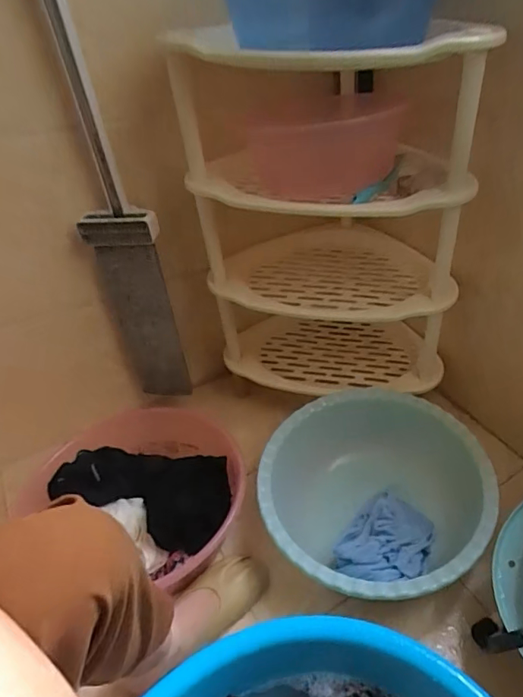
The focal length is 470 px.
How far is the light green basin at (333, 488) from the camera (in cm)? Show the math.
Edge pixels: (256, 494), (498, 494)
Physical span ≈ 41.7 cm
Span in the image = 498 − 256 = 242 px
Depth = focal length × physical span ÷ span in the image = 470 × 41.7 ÷ 242 = 81.0 cm
